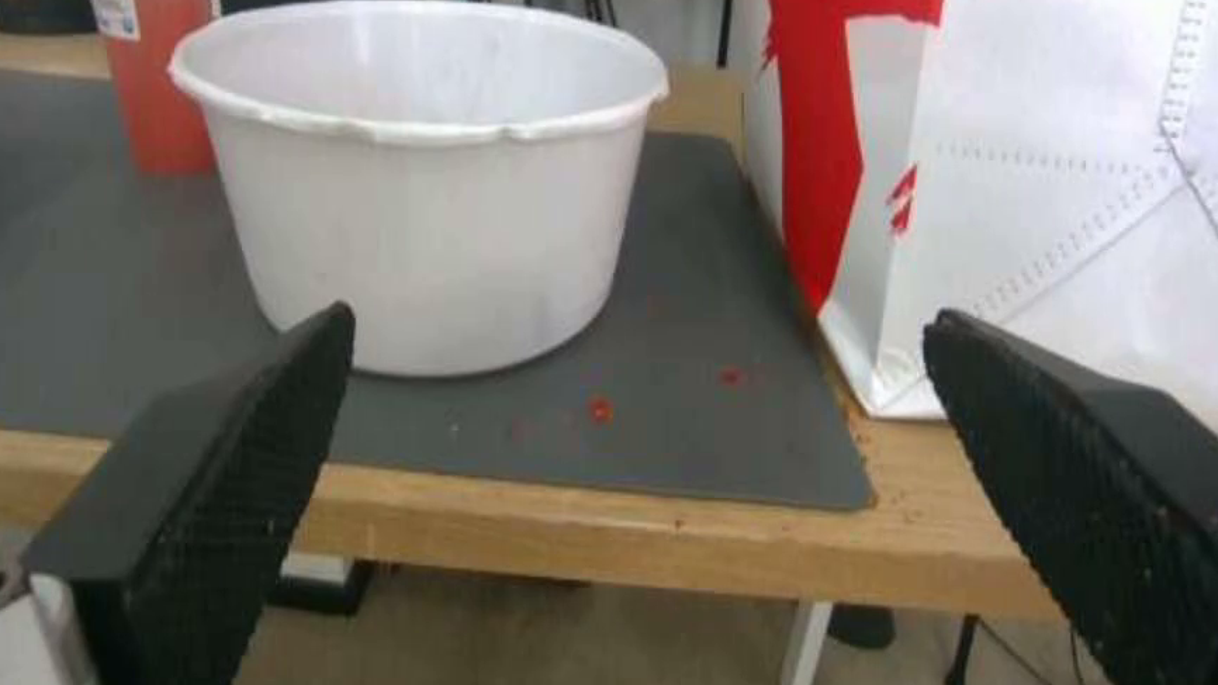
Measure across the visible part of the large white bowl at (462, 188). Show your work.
Actual size ≈ 17.5 cm
Edges: (224, 183), (629, 192)
Size in the image = √((629 − 224)² + (192 − 183)²) = 405 px
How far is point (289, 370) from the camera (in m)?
0.098
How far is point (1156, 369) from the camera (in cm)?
29.5
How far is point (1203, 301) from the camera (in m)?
0.284
